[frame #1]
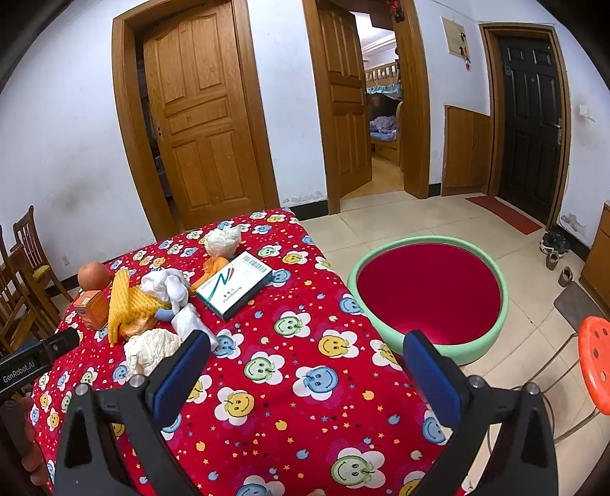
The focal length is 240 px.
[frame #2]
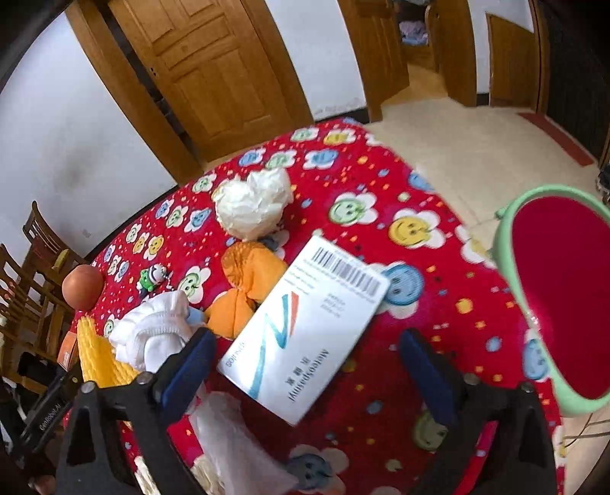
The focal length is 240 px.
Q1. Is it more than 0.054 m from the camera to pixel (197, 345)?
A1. yep

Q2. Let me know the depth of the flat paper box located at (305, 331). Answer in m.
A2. 0.107 m

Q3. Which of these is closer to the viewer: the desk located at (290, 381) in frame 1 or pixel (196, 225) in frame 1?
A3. the desk located at (290, 381) in frame 1

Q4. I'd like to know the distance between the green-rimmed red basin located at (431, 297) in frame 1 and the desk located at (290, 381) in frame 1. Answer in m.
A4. 0.354 m

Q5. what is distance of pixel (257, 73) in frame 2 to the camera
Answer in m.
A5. 1.052 m

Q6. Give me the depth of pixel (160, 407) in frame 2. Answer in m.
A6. 0.058 m

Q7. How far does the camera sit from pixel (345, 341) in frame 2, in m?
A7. 0.105 m

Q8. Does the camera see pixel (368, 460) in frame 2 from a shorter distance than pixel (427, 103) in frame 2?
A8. yep

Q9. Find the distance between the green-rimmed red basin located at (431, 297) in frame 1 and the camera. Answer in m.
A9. 0.418 m

